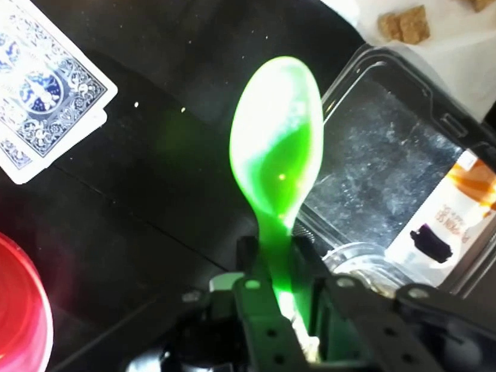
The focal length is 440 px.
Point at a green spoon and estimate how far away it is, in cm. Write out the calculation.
Location: (276, 137)
Edge pixels: (235, 178), (311, 186)
Span in the image = √((311 - 235)² + (186 - 178)²) = 76 px
Actual span ≈ 2.7 cm
Depth = focal length · actual span / span in the image = 440 · 2.7 / 76 = 15.6 cm
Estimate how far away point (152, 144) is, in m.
0.26
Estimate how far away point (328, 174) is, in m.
0.29
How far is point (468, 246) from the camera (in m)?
0.31
